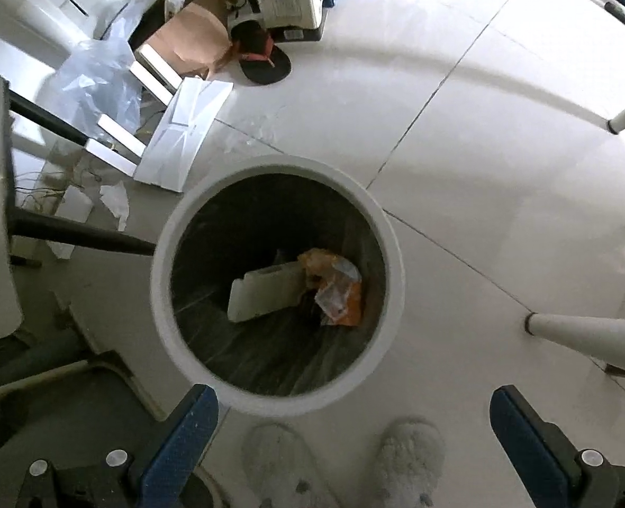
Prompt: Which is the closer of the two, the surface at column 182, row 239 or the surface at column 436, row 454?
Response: That would be the surface at column 182, row 239.

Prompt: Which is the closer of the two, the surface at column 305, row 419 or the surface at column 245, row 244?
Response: That would be the surface at column 245, row 244.

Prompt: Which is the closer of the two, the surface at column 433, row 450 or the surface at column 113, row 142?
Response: That would be the surface at column 433, row 450.

